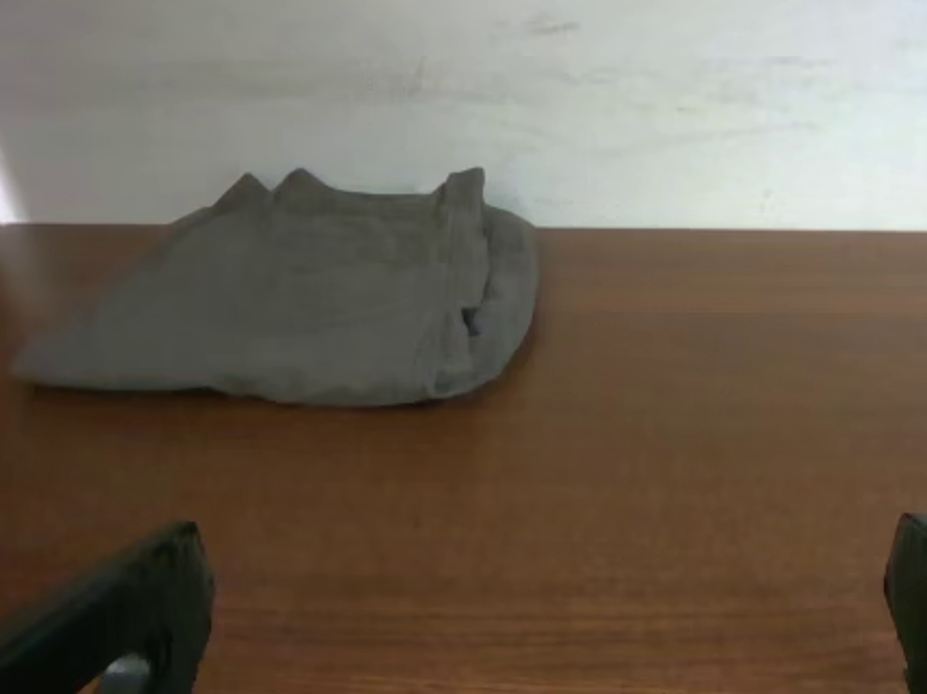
1. Is the cloth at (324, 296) left or right of the gripper, and by how much?
left by 15.5 cm
2. By how much should the gripper move forward to bring its tips level with the cloth?
35.3 cm
